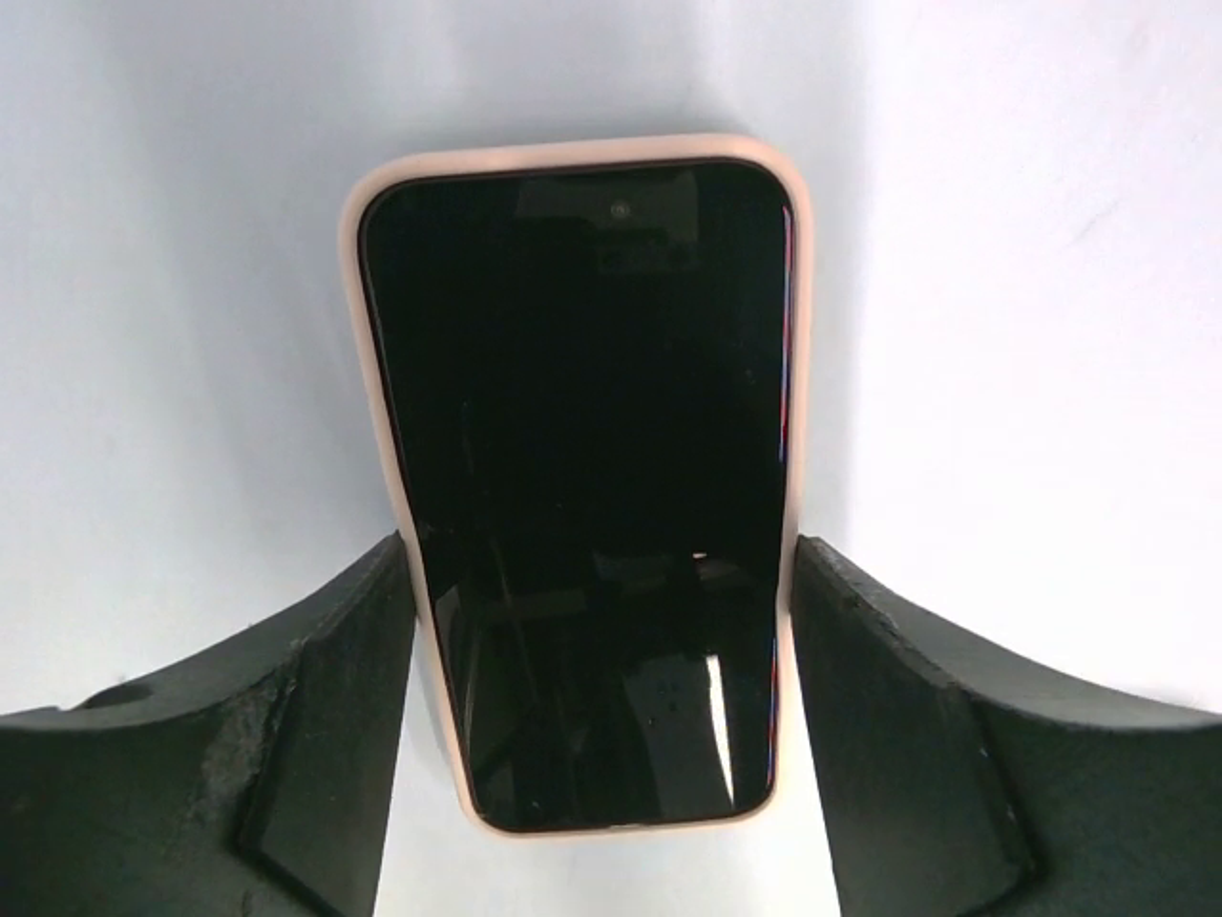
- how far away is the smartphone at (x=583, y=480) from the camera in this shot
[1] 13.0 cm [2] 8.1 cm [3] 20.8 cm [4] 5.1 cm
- [1] 13.0 cm
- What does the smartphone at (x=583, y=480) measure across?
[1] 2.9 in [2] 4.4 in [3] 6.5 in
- [1] 2.9 in
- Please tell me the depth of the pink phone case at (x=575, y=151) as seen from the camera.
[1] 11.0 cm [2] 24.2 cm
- [1] 11.0 cm
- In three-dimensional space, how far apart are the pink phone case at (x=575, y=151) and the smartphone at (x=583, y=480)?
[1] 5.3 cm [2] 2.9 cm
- [1] 5.3 cm
